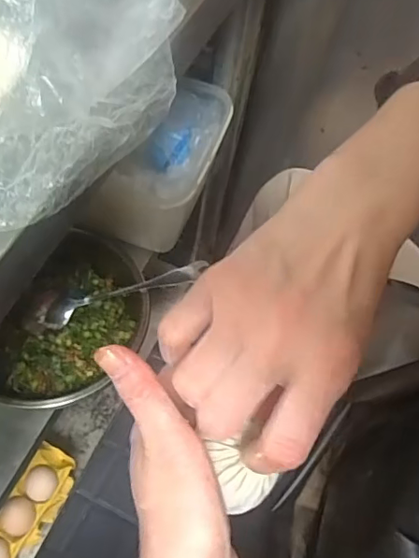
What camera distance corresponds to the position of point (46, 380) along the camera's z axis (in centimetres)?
48.7

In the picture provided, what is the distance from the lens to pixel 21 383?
480mm

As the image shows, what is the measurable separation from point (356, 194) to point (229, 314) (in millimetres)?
87

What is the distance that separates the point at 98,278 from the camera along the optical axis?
556 millimetres

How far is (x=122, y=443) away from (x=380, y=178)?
76.4 cm

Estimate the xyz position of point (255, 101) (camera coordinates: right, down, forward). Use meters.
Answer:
(0.069, -0.281, 0.878)

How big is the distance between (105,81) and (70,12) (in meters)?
0.030

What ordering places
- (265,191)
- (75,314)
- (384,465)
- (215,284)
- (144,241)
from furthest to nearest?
(265,191) → (144,241) → (75,314) → (384,465) → (215,284)

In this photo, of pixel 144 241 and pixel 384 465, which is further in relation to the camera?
pixel 144 241

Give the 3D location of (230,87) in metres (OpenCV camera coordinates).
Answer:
(0.021, -0.216, 0.623)

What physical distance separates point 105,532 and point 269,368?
75.8 cm

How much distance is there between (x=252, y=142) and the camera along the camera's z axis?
0.924m

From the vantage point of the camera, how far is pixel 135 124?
0.829 ft

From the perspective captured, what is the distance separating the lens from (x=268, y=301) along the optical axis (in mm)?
229

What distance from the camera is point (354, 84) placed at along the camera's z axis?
2.097 feet

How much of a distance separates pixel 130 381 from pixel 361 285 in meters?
0.109

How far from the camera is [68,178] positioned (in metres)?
0.236

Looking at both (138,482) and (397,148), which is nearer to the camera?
(138,482)

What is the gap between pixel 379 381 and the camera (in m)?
0.462

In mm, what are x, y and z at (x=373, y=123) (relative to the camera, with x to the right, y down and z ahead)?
(82, -78, 289)

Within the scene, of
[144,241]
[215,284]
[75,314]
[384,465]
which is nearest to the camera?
[215,284]

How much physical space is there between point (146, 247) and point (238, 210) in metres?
0.404

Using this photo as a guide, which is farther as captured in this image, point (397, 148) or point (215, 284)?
point (397, 148)
